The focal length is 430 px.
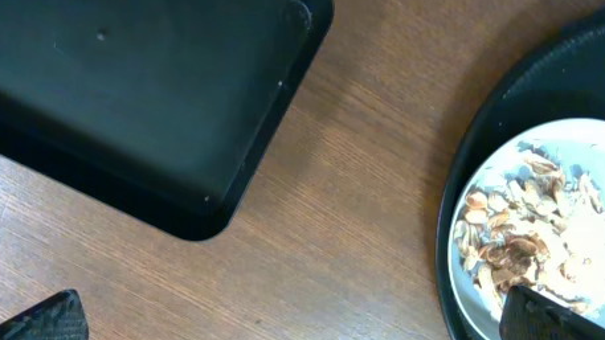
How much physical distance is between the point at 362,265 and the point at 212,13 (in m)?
0.213

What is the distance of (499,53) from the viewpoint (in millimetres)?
316

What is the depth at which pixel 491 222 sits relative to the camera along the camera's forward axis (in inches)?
12.60

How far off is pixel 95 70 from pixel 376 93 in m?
0.197

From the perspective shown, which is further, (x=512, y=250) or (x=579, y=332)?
(x=512, y=250)

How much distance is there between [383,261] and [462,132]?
0.114 metres

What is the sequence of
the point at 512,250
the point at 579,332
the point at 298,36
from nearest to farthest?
the point at 579,332 → the point at 298,36 → the point at 512,250

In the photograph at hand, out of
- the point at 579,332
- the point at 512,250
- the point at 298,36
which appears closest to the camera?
the point at 579,332

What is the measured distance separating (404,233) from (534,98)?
14.0 centimetres

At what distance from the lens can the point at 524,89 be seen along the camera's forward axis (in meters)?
0.317

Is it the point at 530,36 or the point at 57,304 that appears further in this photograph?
the point at 530,36

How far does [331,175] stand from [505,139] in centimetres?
13.3

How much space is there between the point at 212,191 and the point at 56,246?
4.73 inches

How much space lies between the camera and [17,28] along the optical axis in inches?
11.14

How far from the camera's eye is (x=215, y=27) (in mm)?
294

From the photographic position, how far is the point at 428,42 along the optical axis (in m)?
0.311

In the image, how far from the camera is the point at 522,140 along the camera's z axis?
0.321m

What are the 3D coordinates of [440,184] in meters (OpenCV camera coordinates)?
(0.104, 0.011, 0.327)

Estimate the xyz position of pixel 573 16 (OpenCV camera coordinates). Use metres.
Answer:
(0.202, -0.115, 0.317)

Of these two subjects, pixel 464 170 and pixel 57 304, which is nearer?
pixel 57 304

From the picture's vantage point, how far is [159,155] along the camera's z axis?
30.3 cm

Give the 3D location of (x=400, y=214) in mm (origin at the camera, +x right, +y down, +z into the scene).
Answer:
(74, 34, 327)

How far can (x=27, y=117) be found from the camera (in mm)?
291
